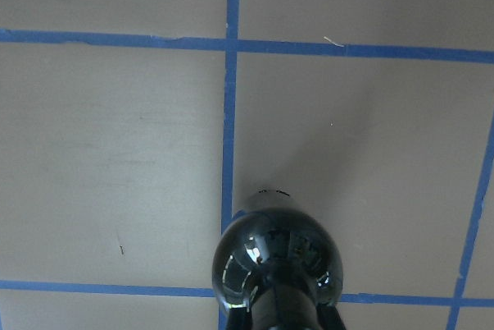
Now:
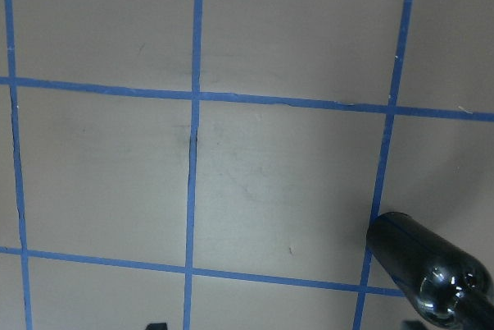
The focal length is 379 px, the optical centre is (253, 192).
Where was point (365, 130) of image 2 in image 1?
[199, 76]
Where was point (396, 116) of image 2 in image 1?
[239, 53]
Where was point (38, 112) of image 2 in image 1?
out of view
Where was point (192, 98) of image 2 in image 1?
out of view
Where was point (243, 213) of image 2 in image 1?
[48, 201]
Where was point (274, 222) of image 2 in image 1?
[92, 212]
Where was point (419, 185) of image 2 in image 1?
[281, 151]
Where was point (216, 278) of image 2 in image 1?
[28, 291]
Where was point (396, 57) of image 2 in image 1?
out of view
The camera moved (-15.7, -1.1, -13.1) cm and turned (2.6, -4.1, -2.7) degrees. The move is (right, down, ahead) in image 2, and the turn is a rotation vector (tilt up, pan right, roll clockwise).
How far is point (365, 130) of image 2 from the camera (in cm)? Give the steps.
Same point in image 1: (199, 76)
Lens distortion: small
With the camera's turn undone = (199, 76) rotated by (-2.6, 4.1, 2.7) degrees = (232, 94)
Disparity in x = 232 − 365 = -133 px
Pixels from centre = 232 − 253 = -21 px
Depth = (focal length × move right − pixels from centre × move ahead) ÷ disparity = (379 × (-15.7) − (-21) × (-13.1)) ÷ (-133) = (-5950.3 − 275.1) ÷ (-133) = -6225.4 ÷ (-133) = 46.8 cm
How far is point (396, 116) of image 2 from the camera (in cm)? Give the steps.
Same point in image 1: (239, 53)
Lens distortion: small
With the camera's turn undone = (239, 53) rotated by (-2.6, 4.1, 2.7) degrees = (272, 72)
Disparity in x = 272 − 396 = -124 px
Pixels from centre = 272 − 253 = 19 px
Depth = (focal length × move right − pixels from centre × move ahead) ÷ disparity = (379 × (-15.7) − 19 × (-13.1)) ÷ (-124) = (-5950.3 − (-248.9)) ÷ (-124) = -5701.4 ÷ (-124) = 46.0 cm
